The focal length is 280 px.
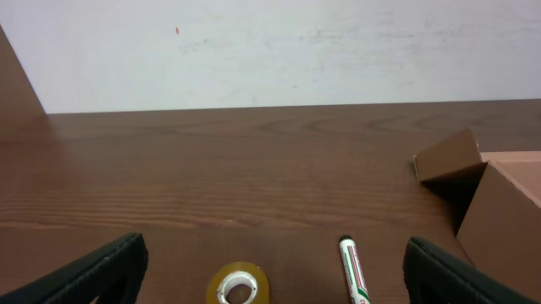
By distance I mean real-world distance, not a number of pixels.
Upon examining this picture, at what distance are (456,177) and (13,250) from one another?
0.50 metres

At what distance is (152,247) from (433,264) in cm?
29.7

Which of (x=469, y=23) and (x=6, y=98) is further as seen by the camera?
(x=6, y=98)

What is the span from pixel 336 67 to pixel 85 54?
1.653 ft

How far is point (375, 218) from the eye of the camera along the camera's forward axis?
1.064 feet

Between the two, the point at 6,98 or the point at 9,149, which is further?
the point at 6,98

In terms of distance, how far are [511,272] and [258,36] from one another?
0.48 metres

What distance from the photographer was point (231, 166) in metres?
0.43

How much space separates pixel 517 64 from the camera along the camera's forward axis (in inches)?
20.68

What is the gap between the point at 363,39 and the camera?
0.51 meters

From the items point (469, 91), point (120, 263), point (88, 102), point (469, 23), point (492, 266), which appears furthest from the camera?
point (88, 102)

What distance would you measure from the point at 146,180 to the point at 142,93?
10.57 inches

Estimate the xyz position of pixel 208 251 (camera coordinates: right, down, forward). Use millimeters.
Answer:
(-66, 106, 296)

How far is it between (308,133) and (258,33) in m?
0.21

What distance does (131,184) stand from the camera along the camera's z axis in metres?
0.40

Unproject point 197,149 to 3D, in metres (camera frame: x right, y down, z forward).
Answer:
(-0.125, -0.004, 0.475)

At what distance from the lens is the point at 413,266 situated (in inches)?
3.44

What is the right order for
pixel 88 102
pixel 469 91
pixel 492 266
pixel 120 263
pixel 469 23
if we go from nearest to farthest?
pixel 120 263 → pixel 492 266 → pixel 469 23 → pixel 469 91 → pixel 88 102

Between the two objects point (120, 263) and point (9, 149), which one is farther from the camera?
point (9, 149)

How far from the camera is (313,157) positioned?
43.7 cm

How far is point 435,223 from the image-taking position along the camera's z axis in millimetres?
312

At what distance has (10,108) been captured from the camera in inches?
22.48

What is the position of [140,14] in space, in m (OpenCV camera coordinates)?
(-0.240, -0.254, 0.508)
